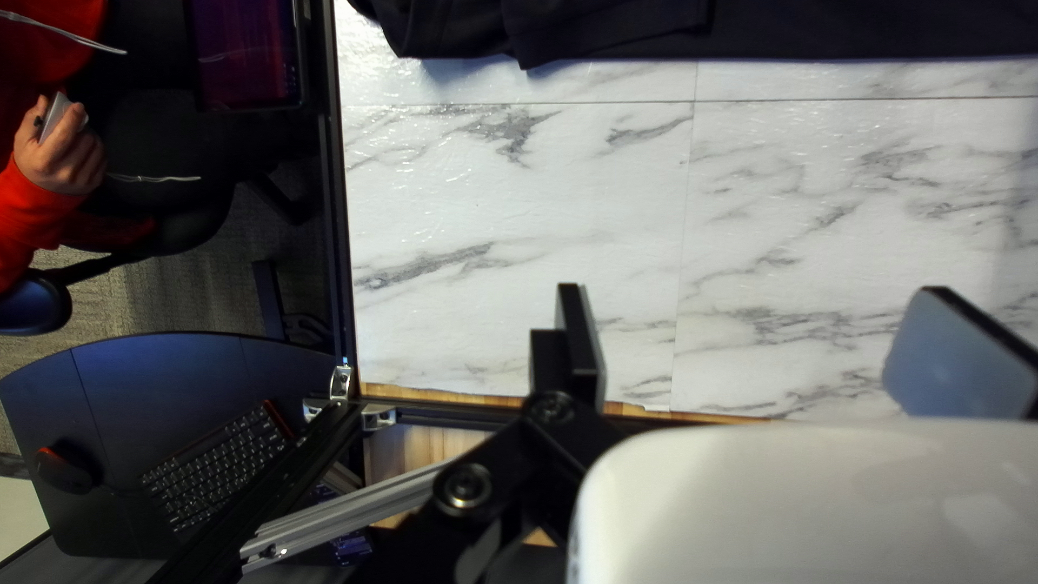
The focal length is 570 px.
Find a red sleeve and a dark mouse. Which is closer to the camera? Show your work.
Red sleeve: pixel (34, 207), depth ≈ 69.8 cm
Dark mouse: pixel (66, 473), depth ≈ 92.4 cm
Compare the depths: 69.8 < 92.4
Closer to the camera: red sleeve
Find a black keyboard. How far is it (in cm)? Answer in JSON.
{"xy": [196, 479], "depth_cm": 88.0}
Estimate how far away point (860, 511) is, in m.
0.067
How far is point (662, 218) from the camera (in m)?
0.490
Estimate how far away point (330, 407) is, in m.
0.568
